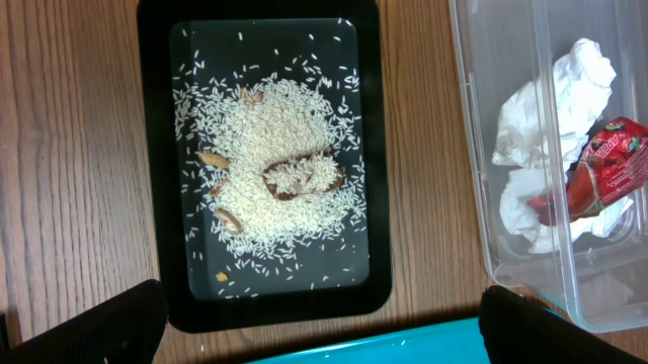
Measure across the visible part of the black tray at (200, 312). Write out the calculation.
Real size: about 20.9 cm
Edges: (150, 167), (383, 153)
Size in the image = sqrt((383 - 150)^2 + (167 - 153)^2) = 233 px
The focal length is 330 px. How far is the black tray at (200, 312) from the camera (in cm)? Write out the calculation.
Depth = focal length * real size / size in the image = 330 * 20.9 / 233 = 29.6 cm
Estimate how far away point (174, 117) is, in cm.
28.5
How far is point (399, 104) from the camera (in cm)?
31.2
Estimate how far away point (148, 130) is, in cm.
28.1
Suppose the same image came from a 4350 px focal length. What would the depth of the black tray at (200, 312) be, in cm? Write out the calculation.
Depth = focal length * real size / size in the image = 4350 * 20.9 / 233 = 390.2 cm
